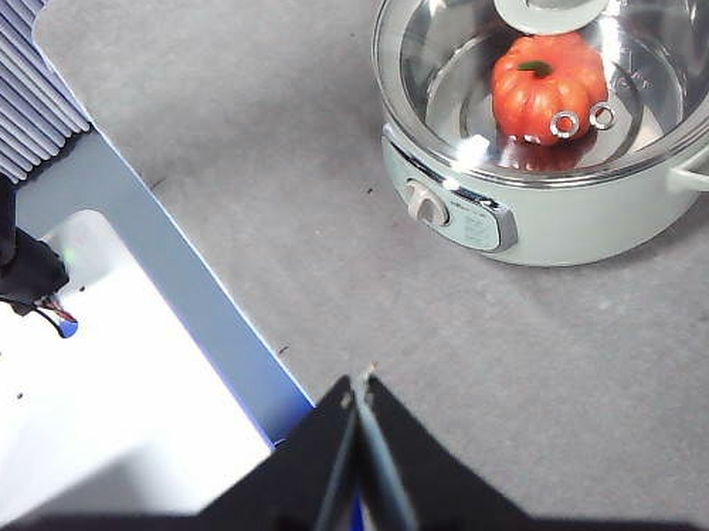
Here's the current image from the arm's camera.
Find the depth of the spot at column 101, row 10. 29.4 inches
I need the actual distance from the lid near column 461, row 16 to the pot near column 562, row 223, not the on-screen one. 8.0 inches
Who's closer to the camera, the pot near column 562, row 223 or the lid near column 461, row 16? the pot
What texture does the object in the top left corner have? Ridged, with parallel folds
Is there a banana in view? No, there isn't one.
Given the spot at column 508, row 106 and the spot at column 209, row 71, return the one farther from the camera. the spot at column 209, row 71
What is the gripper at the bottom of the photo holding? The gripper does not appear to be holding anything.
